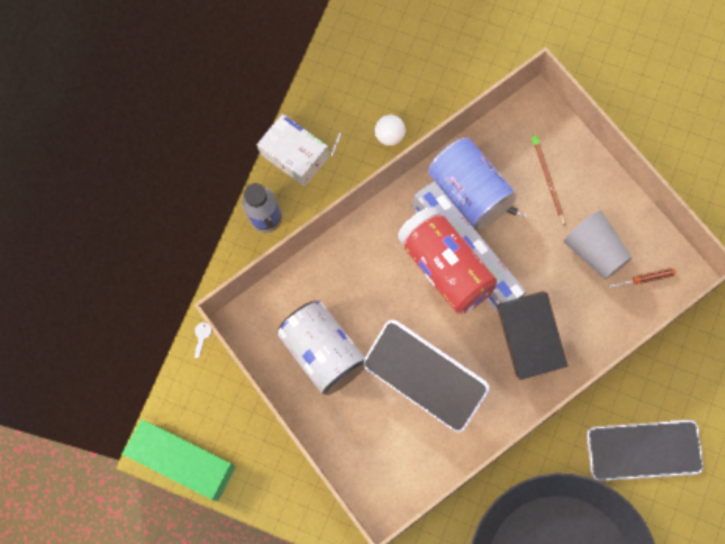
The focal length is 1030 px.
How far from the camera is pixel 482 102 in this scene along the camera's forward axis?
56.93 inches

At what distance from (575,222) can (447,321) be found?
0.229m

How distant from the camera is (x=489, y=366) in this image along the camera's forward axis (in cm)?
140.2

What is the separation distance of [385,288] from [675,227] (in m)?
0.413

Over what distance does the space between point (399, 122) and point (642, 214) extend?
0.365 m

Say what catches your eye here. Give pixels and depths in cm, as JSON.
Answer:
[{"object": "bottle", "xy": [261, 208], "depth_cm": 139.4}, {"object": "box", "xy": [532, 335], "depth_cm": 132.8}, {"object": "phone", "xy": [644, 450], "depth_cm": 135.5}, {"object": "cup", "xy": [599, 246], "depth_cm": 137.6}]

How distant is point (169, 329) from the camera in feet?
6.777

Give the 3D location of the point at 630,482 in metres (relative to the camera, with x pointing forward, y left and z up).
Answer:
(1.353, -0.354, -0.278)

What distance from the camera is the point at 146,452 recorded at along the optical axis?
135.8cm

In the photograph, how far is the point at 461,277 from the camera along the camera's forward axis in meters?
1.325

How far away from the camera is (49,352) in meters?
1.562

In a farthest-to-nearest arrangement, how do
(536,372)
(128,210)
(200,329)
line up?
(128,210) > (200,329) > (536,372)

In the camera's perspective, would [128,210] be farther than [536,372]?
Yes

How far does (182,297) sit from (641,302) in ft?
3.253

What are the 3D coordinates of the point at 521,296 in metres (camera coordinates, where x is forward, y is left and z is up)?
(1.382, -0.213, -0.033)

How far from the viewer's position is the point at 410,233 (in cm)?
136.1

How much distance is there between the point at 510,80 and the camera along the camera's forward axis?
1.447 m
